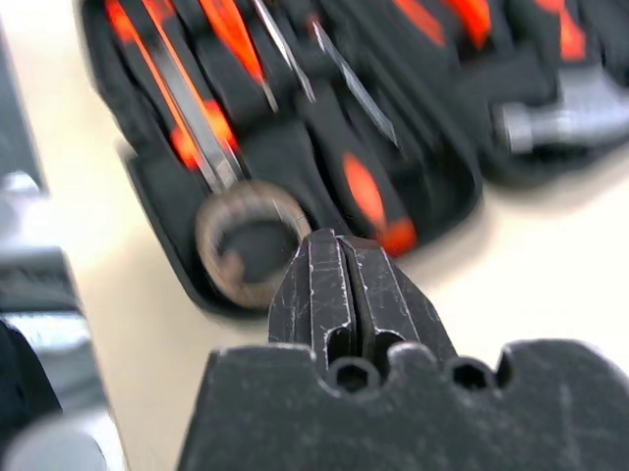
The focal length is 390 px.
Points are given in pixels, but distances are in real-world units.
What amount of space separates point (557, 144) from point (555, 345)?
0.561 ft

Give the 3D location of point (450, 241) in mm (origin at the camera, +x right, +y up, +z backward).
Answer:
(67, -4, -189)

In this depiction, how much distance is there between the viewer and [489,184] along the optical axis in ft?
0.647

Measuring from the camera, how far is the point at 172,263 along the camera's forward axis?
0.164m

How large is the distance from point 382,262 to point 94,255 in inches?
6.75

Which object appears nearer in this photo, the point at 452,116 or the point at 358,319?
the point at 358,319

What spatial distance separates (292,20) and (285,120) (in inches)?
2.65

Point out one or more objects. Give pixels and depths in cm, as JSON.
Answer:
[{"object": "tape roll", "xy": [246, 240], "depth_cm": 17.8}]

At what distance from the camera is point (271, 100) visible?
0.207m

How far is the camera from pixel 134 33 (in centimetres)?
22.2

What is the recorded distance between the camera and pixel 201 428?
4.4cm

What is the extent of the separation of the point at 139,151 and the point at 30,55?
0.430 feet

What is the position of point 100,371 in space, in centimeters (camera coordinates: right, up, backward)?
(-9.6, -6.3, -17.7)

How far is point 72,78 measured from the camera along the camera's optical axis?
23.7 cm

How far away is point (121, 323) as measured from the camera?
7.23 inches

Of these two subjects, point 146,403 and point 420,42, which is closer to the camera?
point 146,403

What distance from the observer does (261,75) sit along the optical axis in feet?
0.686

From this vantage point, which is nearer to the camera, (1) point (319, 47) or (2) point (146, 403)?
(2) point (146, 403)
